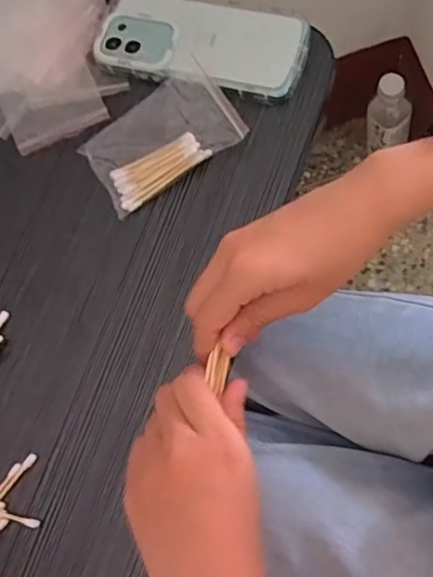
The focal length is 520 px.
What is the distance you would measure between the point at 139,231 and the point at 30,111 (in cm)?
13.7

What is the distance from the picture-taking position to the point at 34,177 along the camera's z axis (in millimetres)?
461

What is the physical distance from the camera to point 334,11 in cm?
74.2

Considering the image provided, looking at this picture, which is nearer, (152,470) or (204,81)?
(152,470)

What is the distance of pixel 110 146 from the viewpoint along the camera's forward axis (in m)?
0.444

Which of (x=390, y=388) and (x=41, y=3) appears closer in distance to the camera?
(x=390, y=388)

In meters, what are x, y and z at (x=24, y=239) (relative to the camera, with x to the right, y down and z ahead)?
(-0.139, -0.033, 0.446)

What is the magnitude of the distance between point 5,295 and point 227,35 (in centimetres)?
26.8

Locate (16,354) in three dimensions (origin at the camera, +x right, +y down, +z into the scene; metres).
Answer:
(-0.139, 0.053, 0.415)

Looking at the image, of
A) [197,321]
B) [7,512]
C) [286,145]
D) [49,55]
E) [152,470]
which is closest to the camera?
[152,470]

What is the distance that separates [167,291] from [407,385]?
19.5 cm

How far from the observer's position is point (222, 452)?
0.840 feet

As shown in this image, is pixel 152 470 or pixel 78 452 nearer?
pixel 152 470

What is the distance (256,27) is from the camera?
1.476 feet

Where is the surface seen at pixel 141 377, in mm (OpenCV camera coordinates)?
(-50, 68, 391)

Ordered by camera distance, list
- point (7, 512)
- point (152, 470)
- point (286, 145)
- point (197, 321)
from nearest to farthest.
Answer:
point (152, 470) < point (197, 321) < point (7, 512) < point (286, 145)

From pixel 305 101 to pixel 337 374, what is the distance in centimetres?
22.5

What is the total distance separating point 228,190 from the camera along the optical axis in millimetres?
426

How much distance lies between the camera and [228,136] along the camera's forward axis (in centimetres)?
41.9

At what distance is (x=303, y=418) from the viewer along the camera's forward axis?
41.5cm

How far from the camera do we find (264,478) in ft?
1.215

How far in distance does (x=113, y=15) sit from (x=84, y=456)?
1.157 feet

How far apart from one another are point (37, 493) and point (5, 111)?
0.988ft
